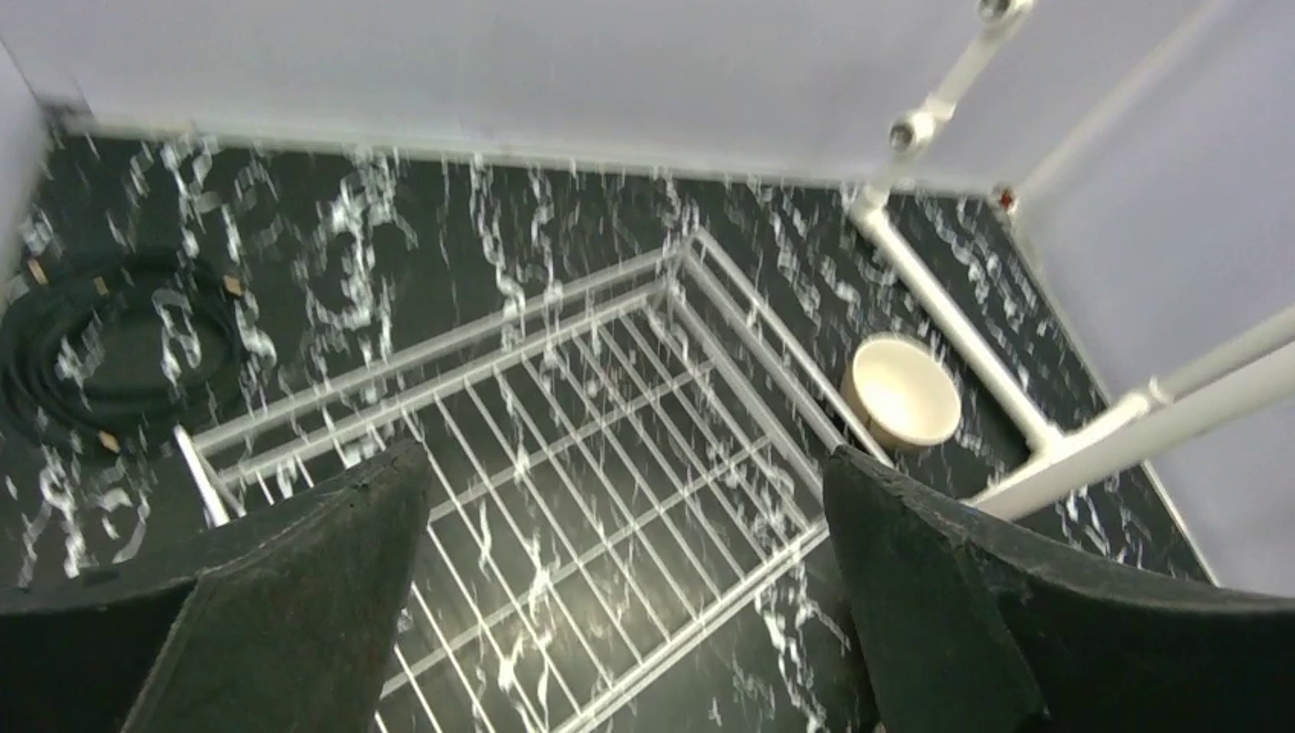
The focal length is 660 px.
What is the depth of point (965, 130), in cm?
86.8
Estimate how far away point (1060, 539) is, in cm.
67.6
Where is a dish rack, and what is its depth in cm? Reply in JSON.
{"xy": [605, 411], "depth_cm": 60.1}
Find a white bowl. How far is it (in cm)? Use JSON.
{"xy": [901, 396], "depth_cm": 65.5}
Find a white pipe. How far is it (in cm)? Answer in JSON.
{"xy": [959, 332], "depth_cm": 75.5}
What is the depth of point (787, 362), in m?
0.694
